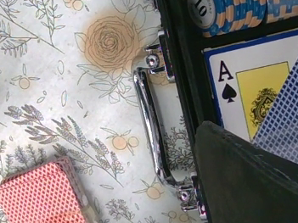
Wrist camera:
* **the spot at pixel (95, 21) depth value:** 0.270 m.
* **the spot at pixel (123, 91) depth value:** 0.281 m.
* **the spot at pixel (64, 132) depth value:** 0.291 m.
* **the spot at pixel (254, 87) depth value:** 0.246 m.
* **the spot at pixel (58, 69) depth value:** 0.279 m.
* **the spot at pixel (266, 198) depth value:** 0.095 m.
